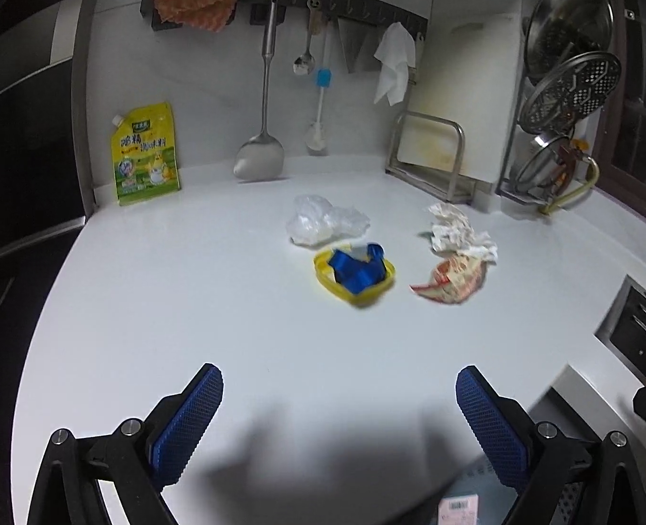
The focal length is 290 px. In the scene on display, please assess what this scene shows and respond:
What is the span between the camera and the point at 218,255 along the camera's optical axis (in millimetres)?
314

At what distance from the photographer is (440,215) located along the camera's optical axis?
13.71 inches

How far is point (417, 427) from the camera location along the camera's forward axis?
15.8cm

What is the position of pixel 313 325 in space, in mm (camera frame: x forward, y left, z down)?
(233, 8, 51)

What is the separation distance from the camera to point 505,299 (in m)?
0.285

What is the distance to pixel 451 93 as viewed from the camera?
49.5 centimetres

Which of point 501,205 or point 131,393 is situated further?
point 501,205

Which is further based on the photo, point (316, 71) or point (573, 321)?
point (316, 71)

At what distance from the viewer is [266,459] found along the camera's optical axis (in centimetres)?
13.5

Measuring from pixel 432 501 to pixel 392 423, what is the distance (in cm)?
5.8

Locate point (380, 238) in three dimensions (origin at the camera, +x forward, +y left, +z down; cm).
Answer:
(38.1, -7.6, -3.3)

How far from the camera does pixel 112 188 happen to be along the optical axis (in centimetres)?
43.5

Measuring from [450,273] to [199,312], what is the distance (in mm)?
242

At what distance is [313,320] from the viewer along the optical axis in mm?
238

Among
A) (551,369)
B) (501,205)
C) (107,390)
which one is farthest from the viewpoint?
(501,205)

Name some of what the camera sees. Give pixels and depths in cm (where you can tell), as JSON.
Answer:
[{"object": "blue wrapper", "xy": [355, 274], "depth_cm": 23.1}, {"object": "clear plastic bag", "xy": [323, 225]}, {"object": "white counter", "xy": [173, 300], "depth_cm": 24.4}, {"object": "crumpled white tissue", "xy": [459, 231], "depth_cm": 34.4}, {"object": "red-and-cream snack wrapper", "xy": [450, 282], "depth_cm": 26.9}, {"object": "metal rack", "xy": [459, 157], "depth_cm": 48.9}]

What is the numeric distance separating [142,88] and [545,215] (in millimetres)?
1002

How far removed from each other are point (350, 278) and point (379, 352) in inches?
2.49
